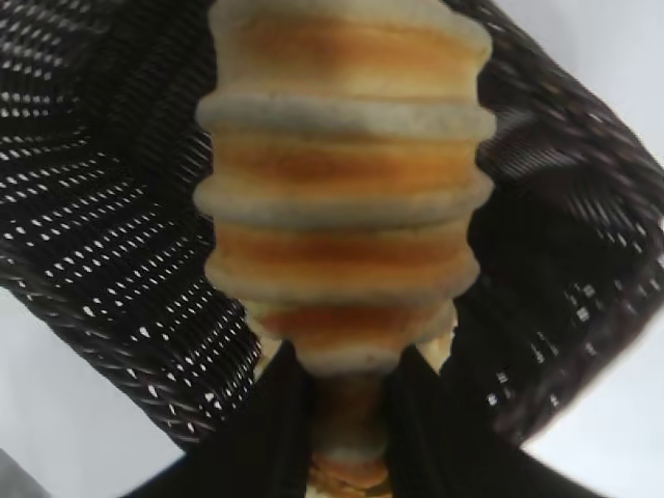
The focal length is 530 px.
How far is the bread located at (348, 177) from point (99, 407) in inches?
10.4
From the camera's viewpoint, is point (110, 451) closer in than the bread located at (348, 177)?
No
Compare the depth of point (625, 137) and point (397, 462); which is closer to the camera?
point (397, 462)
